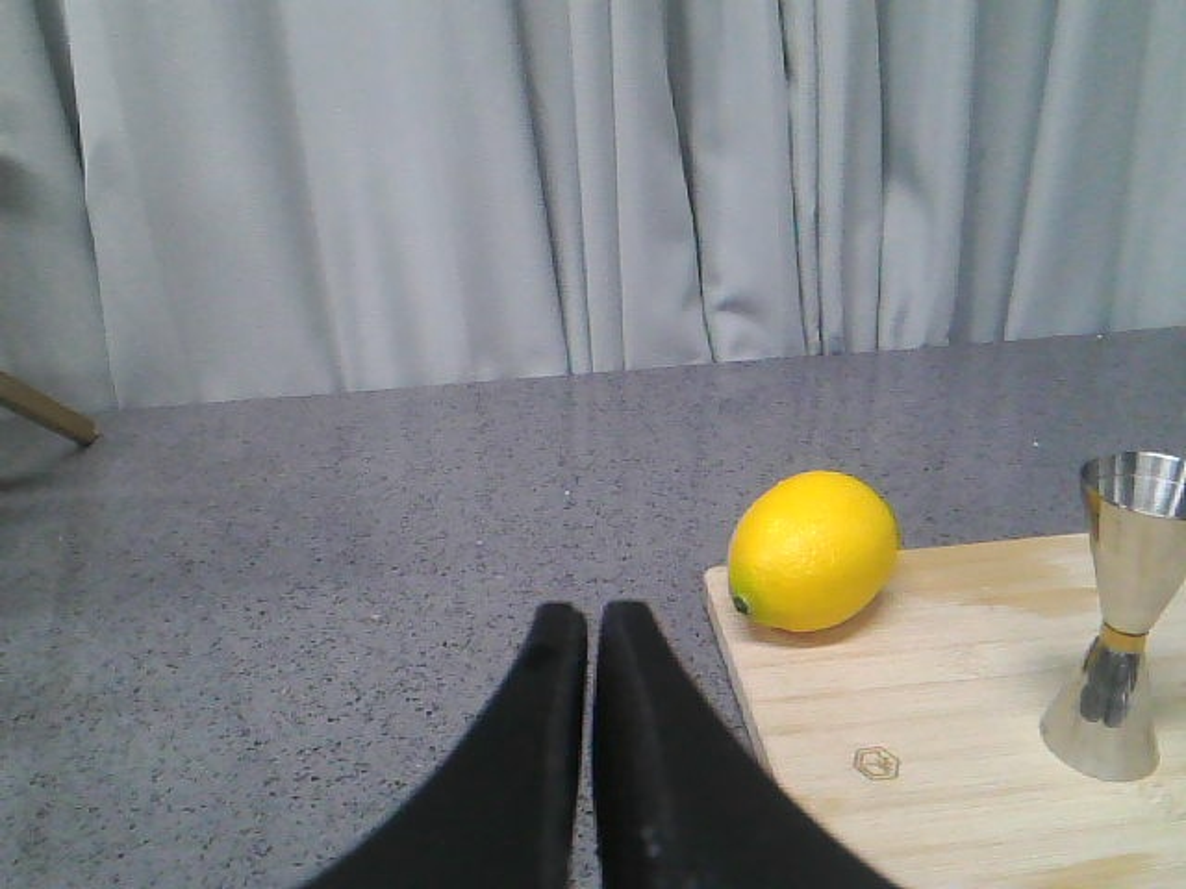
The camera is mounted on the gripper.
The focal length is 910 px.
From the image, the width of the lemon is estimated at 3.0 in.
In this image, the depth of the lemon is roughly 15.7 in.
